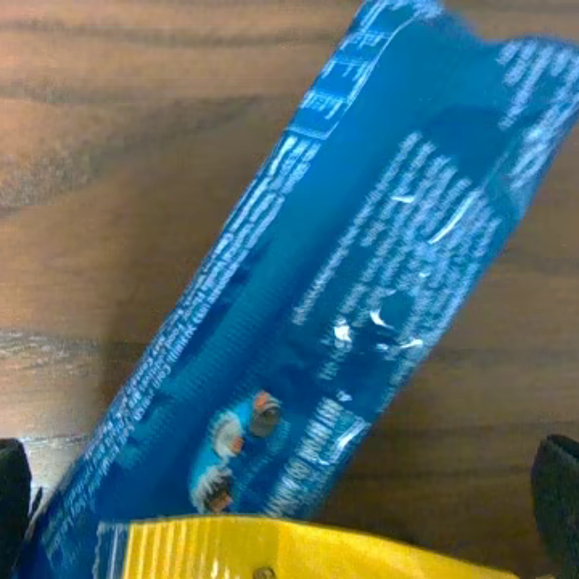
The up/down move of the end effector in its own frame that lines it up with the blue packet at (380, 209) is 4.7 centimetres up.
To bring the tool in line with the blue packet, nudge it right.
